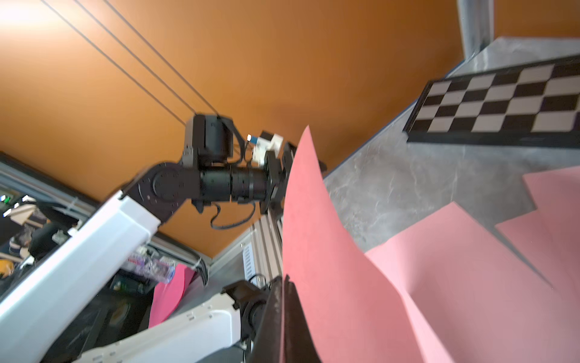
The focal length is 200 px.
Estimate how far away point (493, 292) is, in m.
0.274
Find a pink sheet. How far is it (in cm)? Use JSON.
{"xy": [168, 294], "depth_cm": 76.5}
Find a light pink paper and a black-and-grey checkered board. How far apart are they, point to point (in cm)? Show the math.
Light pink paper: at (496, 315), depth ≈ 26.1 cm
Black-and-grey checkered board: at (524, 99), depth ≈ 35.0 cm
Offset in the image plane ≈ 32.4 cm
Depth offset = 35.0 - 26.1 = 8.9 cm
Straight-line distance = √(offset in the image plane² + depth offset²) = √(32.4² + 8.9²) = 33.6 cm
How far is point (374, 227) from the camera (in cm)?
42.8
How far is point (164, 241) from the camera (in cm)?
62.2
